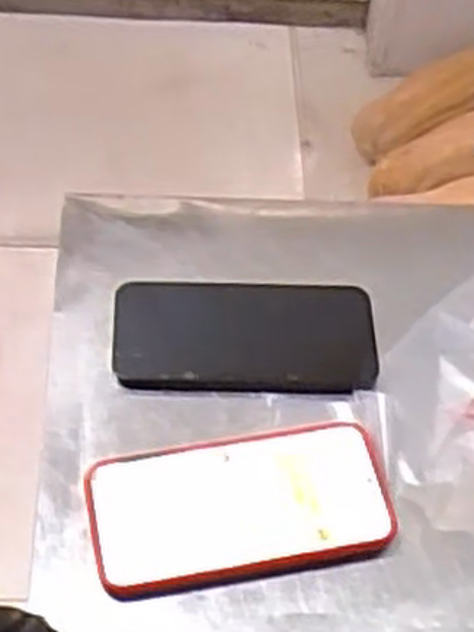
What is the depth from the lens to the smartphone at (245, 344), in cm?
63.3
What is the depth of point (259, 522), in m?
0.558
